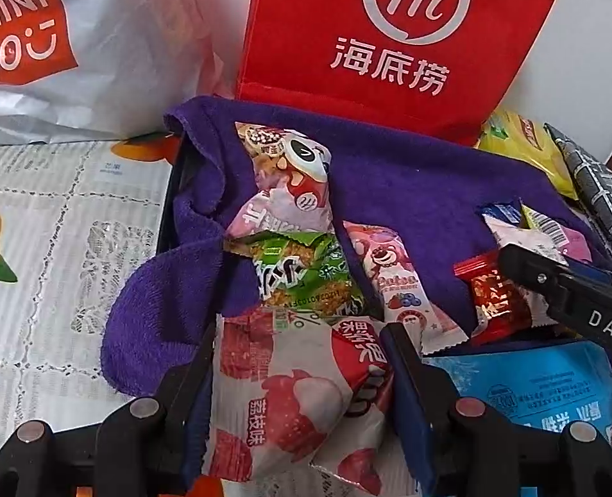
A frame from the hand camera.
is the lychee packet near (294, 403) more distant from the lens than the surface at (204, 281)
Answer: No
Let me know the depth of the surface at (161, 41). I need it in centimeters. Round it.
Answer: Looks like 23 centimeters.
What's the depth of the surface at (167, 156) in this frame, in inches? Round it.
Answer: Looks like 11 inches.
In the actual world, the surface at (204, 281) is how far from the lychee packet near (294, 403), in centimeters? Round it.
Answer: 11 centimeters
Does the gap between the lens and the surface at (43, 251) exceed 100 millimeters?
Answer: Yes
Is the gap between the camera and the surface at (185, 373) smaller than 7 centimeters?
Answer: No
